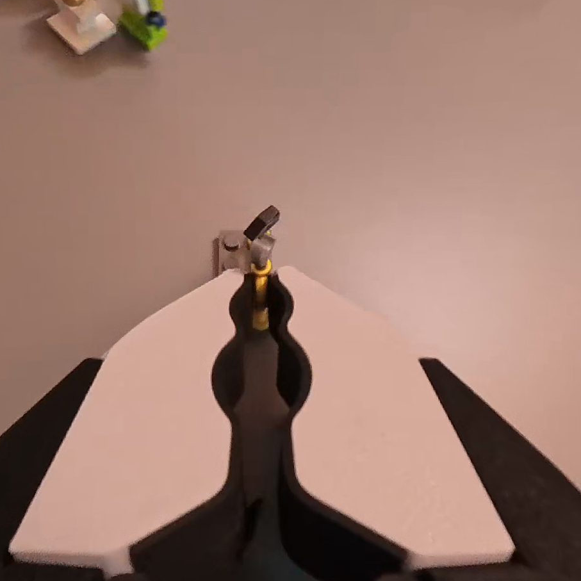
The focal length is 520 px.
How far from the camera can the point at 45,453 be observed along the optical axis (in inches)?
2.91

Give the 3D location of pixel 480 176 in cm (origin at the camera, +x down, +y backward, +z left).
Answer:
(-3.8, -18.0, -6.3)

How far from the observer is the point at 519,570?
6.2 centimetres

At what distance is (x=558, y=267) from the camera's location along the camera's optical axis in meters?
0.172

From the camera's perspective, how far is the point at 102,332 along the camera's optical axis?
146mm

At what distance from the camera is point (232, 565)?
13.1cm

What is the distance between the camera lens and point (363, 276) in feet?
0.534

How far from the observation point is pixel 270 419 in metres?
0.144

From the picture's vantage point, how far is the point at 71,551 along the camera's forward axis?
2.40 inches

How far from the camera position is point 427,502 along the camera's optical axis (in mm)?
70
